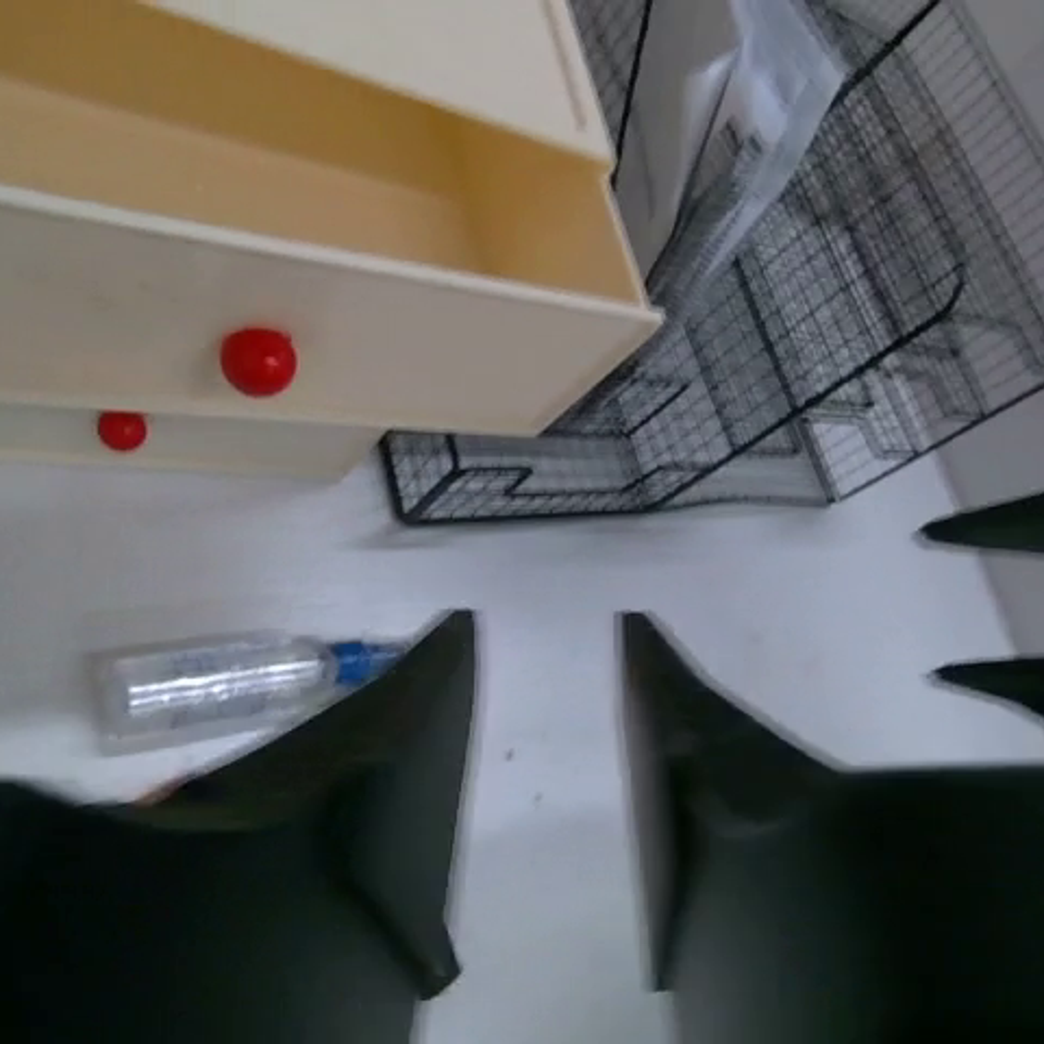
The span of the red knob at pixel (257, 357) from edge to edge is 0.7 inches.
The vector from the red knob at pixel (257, 357) to the bottle at pixel (166, 694) has a length of 8.1 inches.
The camera is separated from the red knob at pixel (257, 357) by 8.4 inches.
